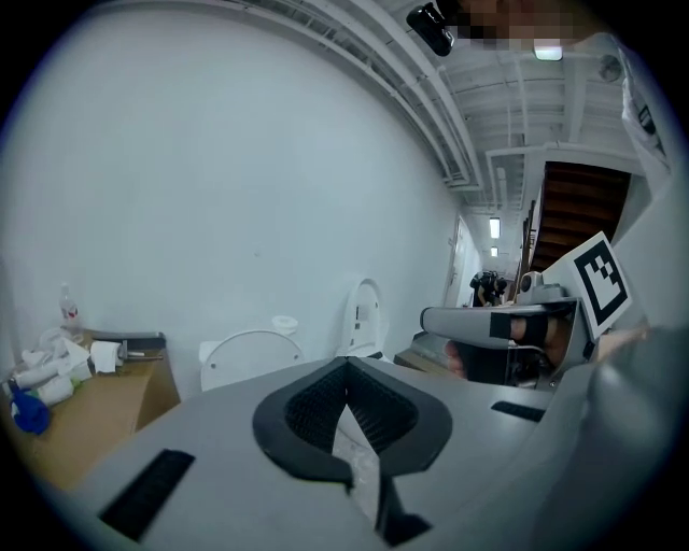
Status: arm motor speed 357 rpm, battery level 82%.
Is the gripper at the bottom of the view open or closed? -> The gripper looks partly open, with a gap between its dark jaws.
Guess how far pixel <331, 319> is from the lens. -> About 0.99 meters.
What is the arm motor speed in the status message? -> The arm motor speed is 357 rpm.
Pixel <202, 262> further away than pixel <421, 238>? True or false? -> False.
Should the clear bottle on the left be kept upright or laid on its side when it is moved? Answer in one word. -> Upright
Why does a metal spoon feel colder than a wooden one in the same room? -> Metal carries heat away from your hand faster than wood does.
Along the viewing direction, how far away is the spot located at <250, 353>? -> About 0.43 meters.
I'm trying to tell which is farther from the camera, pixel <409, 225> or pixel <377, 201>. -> Pixel <409, 225>.
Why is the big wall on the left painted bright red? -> It isn't red; it's white.
